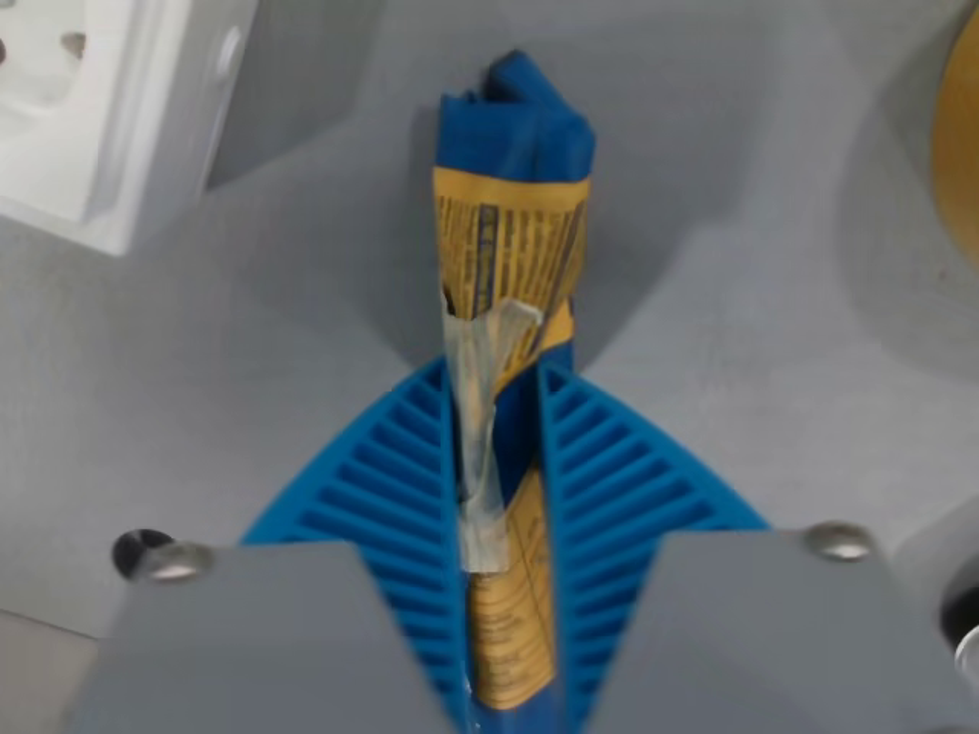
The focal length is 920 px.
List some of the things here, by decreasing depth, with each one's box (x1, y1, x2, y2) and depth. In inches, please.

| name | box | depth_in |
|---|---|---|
| small black cap | [112, 529, 174, 580] | 9.0 |
| white power outlet | [0, 0, 259, 254] | 5.3 |

